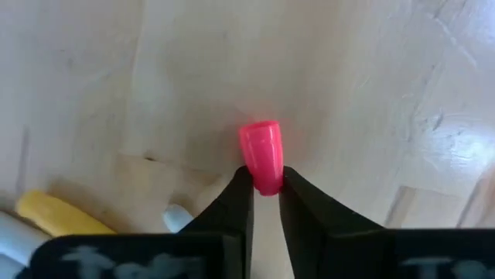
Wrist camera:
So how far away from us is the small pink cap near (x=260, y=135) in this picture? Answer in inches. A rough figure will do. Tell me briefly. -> Along the camera's viewing axis, the small pink cap near (x=260, y=135) is 4in out.
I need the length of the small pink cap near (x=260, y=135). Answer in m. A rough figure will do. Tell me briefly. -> The object referred to as the small pink cap near (x=260, y=135) is roughly 0.03m long.
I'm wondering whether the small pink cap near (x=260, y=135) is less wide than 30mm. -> Yes
